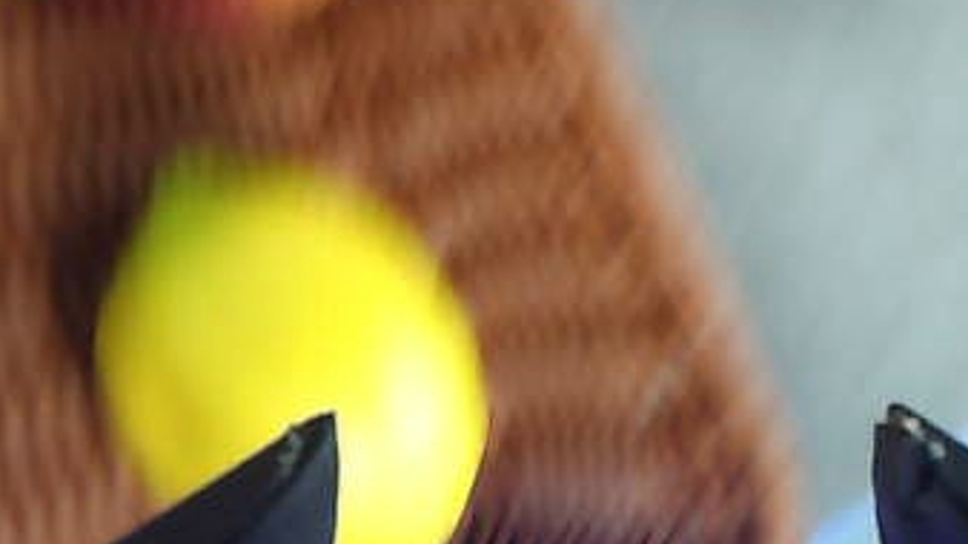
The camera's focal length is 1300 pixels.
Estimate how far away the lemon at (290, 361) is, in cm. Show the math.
Physical size ≈ 7.4 cm
Opposite edges: (119, 264), (477, 468)
Size in pixels = √((477 − 119)² + (468 − 264)²) = 412 px
Depth = focal length × physical size ÷ size in pixels = 1300 × 7.4 ÷ 412 = 23.3 cm
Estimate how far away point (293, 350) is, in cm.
22.4
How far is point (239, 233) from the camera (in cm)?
23.0
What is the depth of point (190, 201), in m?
0.235
